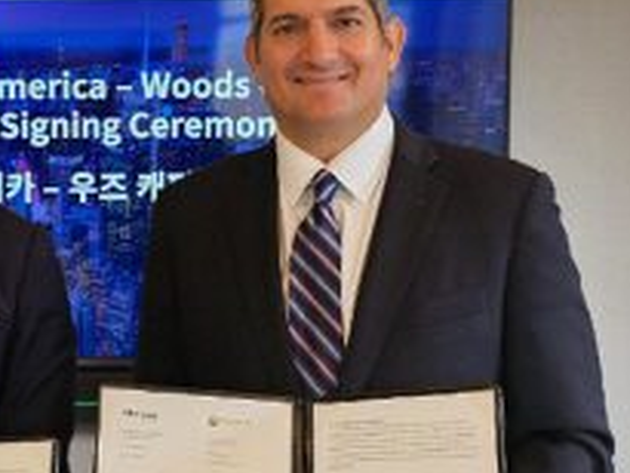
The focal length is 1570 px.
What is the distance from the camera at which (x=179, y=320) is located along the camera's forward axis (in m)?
2.23

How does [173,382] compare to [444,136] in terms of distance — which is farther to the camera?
[444,136]

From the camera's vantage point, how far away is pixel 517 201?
2126 millimetres

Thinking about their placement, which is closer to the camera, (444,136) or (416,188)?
(416,188)

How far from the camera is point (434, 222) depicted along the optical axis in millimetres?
2096

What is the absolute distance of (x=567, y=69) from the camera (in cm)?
366

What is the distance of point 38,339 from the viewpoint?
2192 mm

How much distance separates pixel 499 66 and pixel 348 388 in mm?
1553

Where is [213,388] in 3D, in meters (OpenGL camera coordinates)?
(-0.14, -0.20, -2.12)

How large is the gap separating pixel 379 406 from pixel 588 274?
1.83 metres

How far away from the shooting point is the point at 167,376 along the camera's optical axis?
225 cm

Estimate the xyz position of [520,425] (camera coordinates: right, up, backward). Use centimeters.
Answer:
(26, -25, -212)

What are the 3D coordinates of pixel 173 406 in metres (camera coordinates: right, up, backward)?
(-0.17, -0.21, -1.95)

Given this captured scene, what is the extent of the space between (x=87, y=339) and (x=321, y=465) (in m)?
1.49

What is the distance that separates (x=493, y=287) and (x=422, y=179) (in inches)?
6.7

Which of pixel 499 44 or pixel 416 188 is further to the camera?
pixel 499 44

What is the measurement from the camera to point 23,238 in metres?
2.23

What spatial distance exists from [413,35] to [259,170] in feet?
4.18

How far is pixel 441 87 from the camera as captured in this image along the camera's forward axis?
3419 millimetres

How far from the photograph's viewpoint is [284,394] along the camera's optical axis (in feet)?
6.59

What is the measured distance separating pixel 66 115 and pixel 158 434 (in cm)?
150
